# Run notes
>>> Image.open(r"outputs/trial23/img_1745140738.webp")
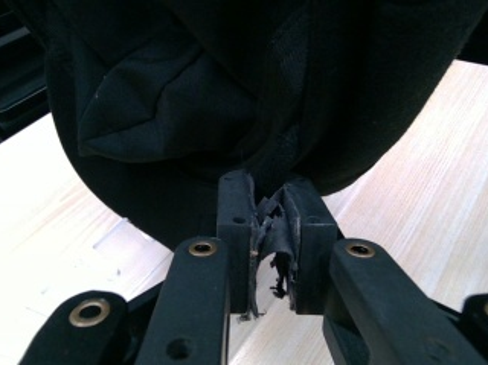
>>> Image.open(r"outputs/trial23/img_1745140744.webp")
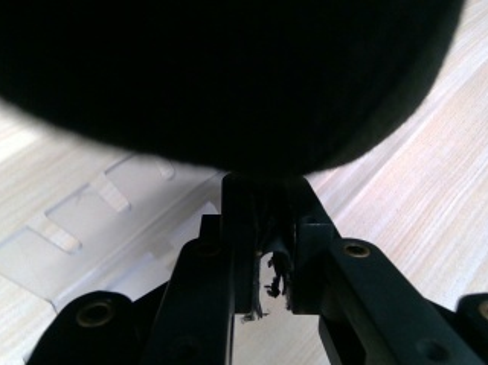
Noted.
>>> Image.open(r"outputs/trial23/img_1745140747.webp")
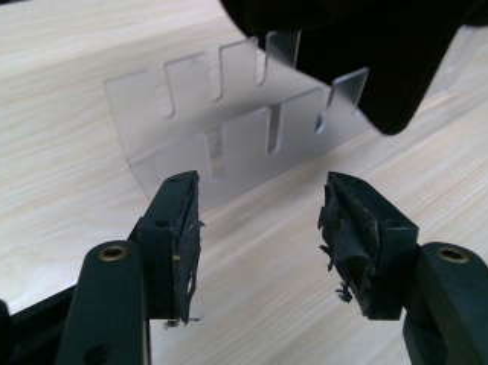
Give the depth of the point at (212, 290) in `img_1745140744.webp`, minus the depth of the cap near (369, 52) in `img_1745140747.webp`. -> -137 millimeters
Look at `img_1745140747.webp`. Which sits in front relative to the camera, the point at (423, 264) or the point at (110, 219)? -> The point at (423, 264)
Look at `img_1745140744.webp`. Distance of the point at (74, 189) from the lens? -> 277 millimeters
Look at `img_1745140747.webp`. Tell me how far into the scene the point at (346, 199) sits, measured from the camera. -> 96 millimeters
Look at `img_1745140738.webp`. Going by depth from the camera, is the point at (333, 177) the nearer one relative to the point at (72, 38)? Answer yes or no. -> Yes
